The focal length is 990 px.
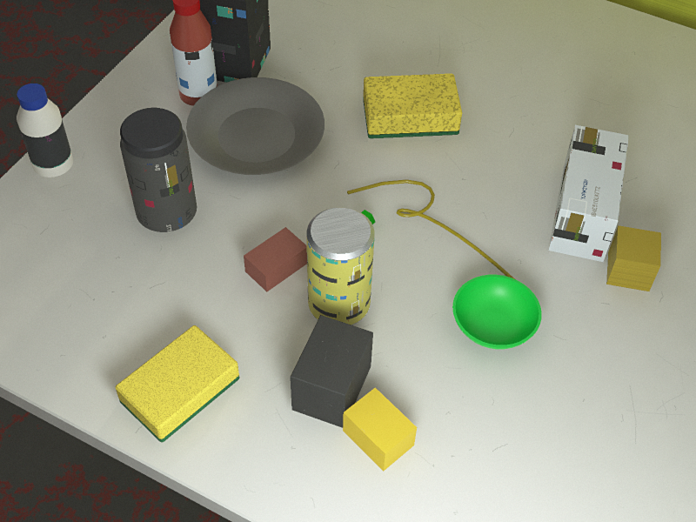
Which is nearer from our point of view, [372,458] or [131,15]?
[372,458]

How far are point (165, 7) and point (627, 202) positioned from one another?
1940mm

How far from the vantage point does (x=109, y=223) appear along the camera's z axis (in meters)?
1.116

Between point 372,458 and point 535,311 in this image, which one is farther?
point 535,311

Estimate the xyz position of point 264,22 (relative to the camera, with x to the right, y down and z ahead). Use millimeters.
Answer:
(-104, -300, 1248)

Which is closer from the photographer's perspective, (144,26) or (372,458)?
(372,458)

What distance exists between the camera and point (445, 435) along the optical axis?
0.962 m

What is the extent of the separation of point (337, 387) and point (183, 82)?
482mm

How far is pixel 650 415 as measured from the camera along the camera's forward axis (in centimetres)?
97.9

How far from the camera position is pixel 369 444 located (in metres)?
0.926

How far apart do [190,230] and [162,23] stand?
0.365 meters

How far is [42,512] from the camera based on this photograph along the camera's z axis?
1863 mm

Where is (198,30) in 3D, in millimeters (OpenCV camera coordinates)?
(-173, -268, 1151)

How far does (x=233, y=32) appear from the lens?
3.912ft

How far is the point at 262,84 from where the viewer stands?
1234 mm

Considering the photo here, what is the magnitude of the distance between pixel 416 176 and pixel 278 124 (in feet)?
0.599

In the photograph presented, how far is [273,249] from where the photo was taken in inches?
41.79
